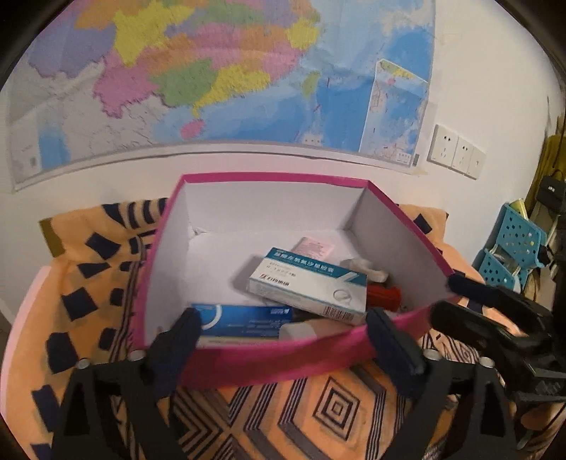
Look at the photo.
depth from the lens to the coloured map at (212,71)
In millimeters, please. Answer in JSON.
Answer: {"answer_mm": 216}
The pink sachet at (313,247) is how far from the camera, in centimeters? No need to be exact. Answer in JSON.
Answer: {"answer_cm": 31}
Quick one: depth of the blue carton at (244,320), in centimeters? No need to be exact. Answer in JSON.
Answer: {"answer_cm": 20}
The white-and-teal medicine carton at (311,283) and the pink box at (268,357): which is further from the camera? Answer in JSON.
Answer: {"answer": "white-and-teal medicine carton"}
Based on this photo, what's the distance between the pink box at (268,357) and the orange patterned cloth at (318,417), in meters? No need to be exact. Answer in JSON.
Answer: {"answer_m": 0.11}
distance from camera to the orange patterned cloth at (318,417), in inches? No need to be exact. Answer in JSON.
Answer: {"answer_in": 6}
